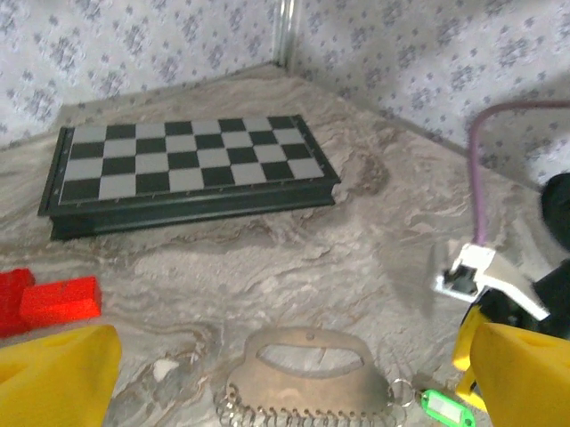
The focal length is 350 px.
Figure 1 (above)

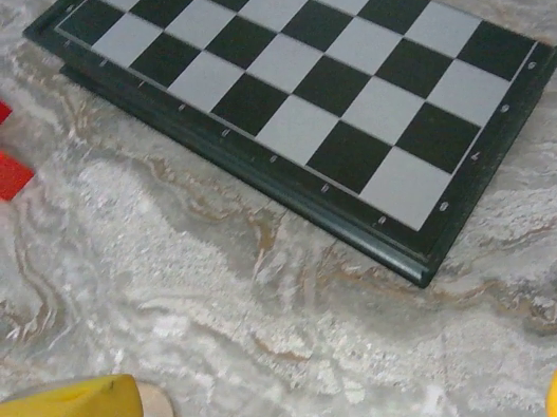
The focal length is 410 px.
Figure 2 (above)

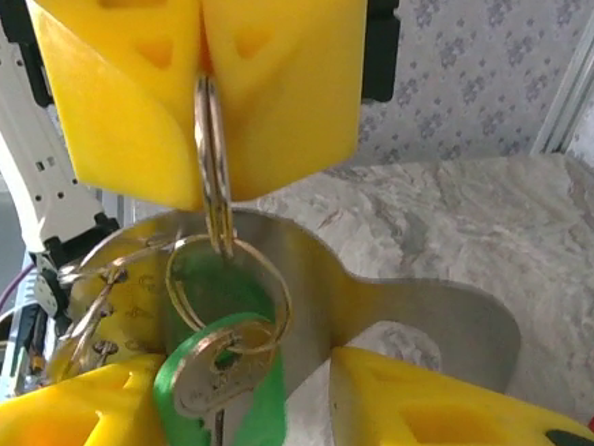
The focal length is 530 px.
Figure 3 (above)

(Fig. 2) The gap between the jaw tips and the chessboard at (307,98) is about 22cm.
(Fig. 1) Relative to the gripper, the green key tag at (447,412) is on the right.
